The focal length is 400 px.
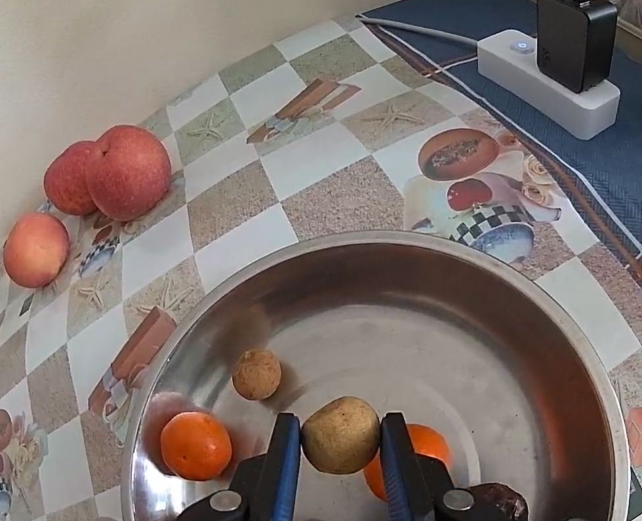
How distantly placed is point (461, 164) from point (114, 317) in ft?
0.83

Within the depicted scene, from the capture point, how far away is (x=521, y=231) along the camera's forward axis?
0.20m

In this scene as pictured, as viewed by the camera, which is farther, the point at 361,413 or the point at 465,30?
the point at 465,30

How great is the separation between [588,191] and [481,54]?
0.15 m

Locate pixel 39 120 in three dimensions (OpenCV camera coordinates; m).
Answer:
(-0.314, -0.171, 0.354)

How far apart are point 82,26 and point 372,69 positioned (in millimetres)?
294

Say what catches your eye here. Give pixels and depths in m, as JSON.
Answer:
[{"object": "bowl", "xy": [534, 331], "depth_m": 0.152}, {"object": "small brown fruit", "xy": [257, 373], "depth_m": 0.185}, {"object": "small tan round fruit", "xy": [341, 442], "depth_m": 0.106}, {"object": "black charger", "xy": [567, 62], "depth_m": 0.201}]

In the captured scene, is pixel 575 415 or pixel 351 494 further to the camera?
pixel 351 494

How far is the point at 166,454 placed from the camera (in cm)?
16.9

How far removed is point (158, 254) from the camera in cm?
27.4

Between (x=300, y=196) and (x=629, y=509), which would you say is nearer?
(x=629, y=509)

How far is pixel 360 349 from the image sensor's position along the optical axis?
19.6 centimetres

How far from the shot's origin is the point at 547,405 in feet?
0.48

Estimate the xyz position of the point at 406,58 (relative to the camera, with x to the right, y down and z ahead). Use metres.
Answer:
(0.073, -0.182, 0.322)

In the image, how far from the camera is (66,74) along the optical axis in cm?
33.5

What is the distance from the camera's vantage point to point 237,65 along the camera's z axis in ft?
1.26

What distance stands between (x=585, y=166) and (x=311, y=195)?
6.81 inches

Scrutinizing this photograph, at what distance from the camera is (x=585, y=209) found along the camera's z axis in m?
0.19
